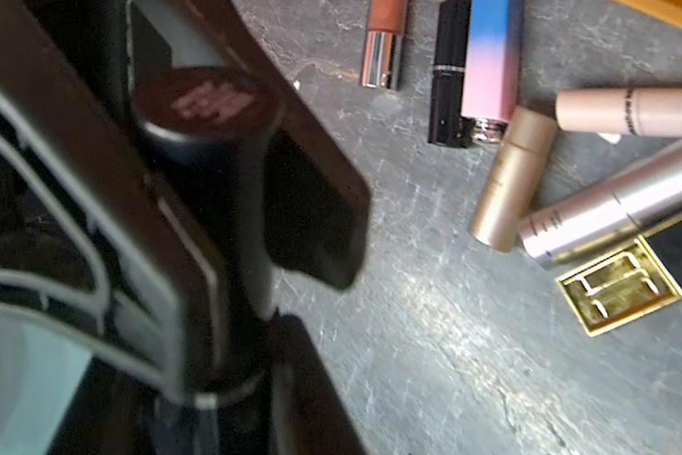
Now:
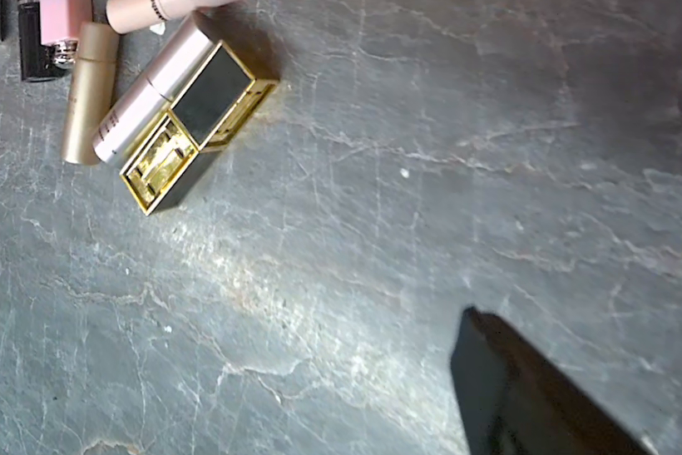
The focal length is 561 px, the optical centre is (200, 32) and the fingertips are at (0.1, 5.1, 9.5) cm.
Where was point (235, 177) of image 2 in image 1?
out of view
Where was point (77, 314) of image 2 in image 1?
[452, 386]
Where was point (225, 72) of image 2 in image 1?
out of view
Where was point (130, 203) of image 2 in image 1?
[547, 307]
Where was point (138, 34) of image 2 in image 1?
[581, 135]
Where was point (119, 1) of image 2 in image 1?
[574, 99]
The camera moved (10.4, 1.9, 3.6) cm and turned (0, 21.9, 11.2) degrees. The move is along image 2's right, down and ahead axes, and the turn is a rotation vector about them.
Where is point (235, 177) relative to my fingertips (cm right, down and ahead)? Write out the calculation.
In image 1: out of view, so can't triangulate
Estimated depth ≈ 24.3 cm
Right of the camera ≈ 1.5 cm
Down from the camera ≈ 5.9 cm
From the fingertips = (right, down, depth) − fingertips = (1.5, 5.9, 24.3) − (0.1, 5.1, 9.5) = (1.4, 0.8, 14.8) cm
If I closed now, would that point be between the fingertips? no
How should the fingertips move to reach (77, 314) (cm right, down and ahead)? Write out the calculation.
In image 1: (452, 386)
Lens distortion: small
With the camera's turn undone = (452, 386) rotated by (0, -21.9, -11.2) degrees = (279, 318)
Shift in x = 279 − 77 = 202 px
Pixels from centre = 279 − 200 = 79 px
Depth = (focal length × move right − pixels from centre × move ahead) / shift = (561 × 10.4 − 79 × 3.6) / 202 = (5834.4 − 284.4) / 202 = 5550 / 202 = 27.5 cm
Right of the camera ≈ -6.0 cm
Down from the camera ≈ 12.9 cm
From the fingertips = (right, down, depth) − fingertips = (-6.0, 12.9, 27.5) − (0.1, 5.1, 9.5) = (-6.1, 7.8, 18.0) cm
If I closed now, would that point be between the fingertips? no
